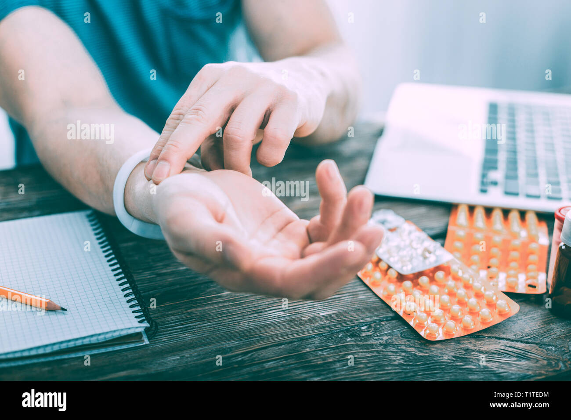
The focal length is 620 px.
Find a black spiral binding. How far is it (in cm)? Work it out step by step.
Pixel: (121, 272)
Edge pixels: (91, 211), (153, 334)
Size in the image = sqrt((153 - 91)^2 + (334 - 211)^2) = 138 px
Real size ≈ 9.3 cm
Depth = focal length * real size / size in the image = 620 * 9.3 / 138 = 41.8 cm
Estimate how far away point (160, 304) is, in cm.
40.0
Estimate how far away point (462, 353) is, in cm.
36.6
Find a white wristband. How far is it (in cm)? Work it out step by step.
Pixel: (121, 201)
Edge pixels: (127, 159), (139, 235)
Size in the image = sqrt((139 - 127)^2 + (235 - 159)^2) = 77 px
Real size ≈ 5.5 cm
Depth = focal length * real size / size in the image = 620 * 5.5 / 77 = 44.3 cm
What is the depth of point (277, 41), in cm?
64.9
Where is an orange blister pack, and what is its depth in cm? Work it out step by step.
Pixel: (431, 284)
Edge pixels: (373, 219), (493, 324)
Size in the image = sqrt((493 - 373)^2 + (324 - 219)^2) = 159 px
Real size ≈ 10.6 cm
Depth = focal length * real size / size in the image = 620 * 10.6 / 159 = 41.3 cm
